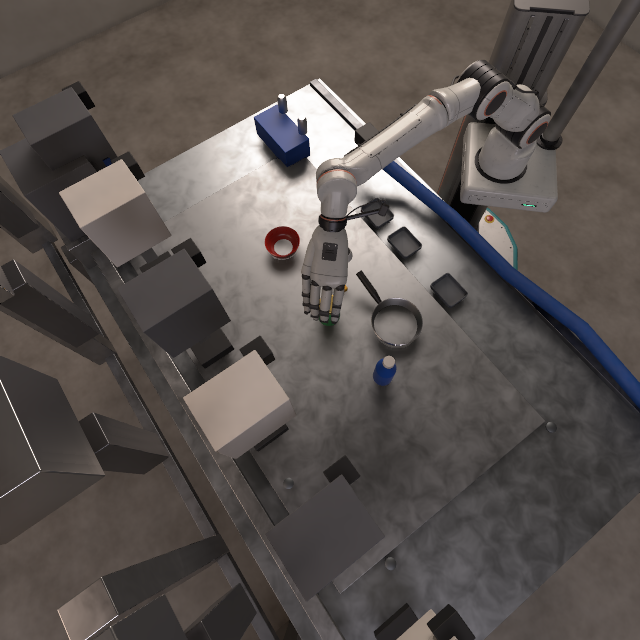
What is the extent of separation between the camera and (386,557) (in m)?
1.086

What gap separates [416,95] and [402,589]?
274.8 centimetres

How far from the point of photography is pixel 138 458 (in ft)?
2.159

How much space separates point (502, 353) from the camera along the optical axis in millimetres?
1272

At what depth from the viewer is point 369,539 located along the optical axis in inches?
28.21

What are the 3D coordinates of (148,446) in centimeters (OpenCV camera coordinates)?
(-26.8, 19.8, 68.2)

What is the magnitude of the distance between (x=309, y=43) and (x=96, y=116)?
1.495 m

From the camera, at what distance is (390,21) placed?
3.054 meters

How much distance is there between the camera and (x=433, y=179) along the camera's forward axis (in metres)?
2.547

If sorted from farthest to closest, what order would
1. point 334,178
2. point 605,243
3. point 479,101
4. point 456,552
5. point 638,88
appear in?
point 638,88, point 605,243, point 456,552, point 479,101, point 334,178

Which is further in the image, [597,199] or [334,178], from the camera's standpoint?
[597,199]

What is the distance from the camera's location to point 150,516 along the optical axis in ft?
6.282

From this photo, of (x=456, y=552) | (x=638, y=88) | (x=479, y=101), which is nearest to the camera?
(x=479, y=101)

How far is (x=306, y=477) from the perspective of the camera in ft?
3.775

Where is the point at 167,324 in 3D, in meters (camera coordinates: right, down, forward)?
(-0.312, 0.009, 0.893)

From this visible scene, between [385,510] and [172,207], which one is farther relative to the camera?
[172,207]

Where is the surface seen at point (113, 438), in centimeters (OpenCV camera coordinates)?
(-27.0, 15.5, 57.0)

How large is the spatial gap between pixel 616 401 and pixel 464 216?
3.520 ft

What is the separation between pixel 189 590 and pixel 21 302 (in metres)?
1.626

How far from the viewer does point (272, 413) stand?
809mm

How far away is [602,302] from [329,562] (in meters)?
2.154

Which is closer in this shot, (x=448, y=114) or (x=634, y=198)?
(x=448, y=114)

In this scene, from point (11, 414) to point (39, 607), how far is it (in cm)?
197.6
